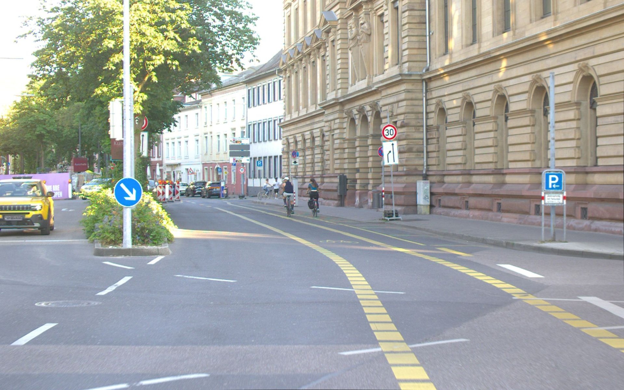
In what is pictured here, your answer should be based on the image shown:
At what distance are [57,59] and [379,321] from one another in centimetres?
2569

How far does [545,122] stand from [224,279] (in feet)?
66.0

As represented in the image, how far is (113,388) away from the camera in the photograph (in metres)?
8.24

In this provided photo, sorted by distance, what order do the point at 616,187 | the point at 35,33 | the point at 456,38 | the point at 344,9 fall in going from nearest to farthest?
the point at 616,187
the point at 35,33
the point at 456,38
the point at 344,9

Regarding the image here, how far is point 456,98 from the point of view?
43.4 metres

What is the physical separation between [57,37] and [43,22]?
73.2 inches

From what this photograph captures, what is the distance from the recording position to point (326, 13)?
71.4 metres

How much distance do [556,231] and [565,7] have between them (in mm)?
6765

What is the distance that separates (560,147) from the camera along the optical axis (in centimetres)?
3300

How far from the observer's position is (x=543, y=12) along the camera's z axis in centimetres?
3473

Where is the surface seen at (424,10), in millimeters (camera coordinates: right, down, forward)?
(4767, -7428, 46106)

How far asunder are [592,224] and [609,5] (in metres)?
5.88

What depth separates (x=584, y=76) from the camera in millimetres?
31329

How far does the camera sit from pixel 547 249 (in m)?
25.7

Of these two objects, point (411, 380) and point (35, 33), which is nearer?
point (411, 380)

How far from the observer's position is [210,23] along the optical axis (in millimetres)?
34539

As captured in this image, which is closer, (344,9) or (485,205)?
(485,205)

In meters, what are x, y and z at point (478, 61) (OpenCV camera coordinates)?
(6.03, -4.60, 39.83)

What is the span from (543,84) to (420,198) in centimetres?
1222

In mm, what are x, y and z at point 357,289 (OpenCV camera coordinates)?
(663, 1369, 15550)

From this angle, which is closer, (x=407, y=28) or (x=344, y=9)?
(x=407, y=28)

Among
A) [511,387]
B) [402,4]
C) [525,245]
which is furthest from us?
[402,4]

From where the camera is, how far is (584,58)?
31.4m
